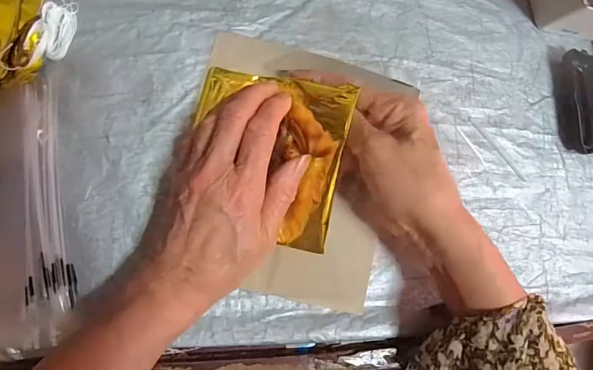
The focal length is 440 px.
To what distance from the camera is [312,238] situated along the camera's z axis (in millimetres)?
323

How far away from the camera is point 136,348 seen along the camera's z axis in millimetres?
262

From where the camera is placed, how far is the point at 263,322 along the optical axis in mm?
325

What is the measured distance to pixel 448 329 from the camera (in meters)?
0.298

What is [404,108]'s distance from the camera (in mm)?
298

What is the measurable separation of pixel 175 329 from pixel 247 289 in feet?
0.228

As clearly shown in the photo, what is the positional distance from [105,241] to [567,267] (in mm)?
429

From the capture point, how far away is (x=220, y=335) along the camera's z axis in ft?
1.039

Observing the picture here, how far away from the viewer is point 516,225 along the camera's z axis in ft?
1.237

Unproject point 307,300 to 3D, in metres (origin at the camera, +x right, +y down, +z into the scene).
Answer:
(0.009, 0.090, 0.335)

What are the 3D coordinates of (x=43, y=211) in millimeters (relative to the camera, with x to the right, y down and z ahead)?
(-194, 11, 301)

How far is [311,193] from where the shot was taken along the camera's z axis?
325 millimetres

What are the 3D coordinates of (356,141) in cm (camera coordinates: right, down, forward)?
(4.1, -3.1, 30.1)

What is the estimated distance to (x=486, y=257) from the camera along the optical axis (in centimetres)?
27.7
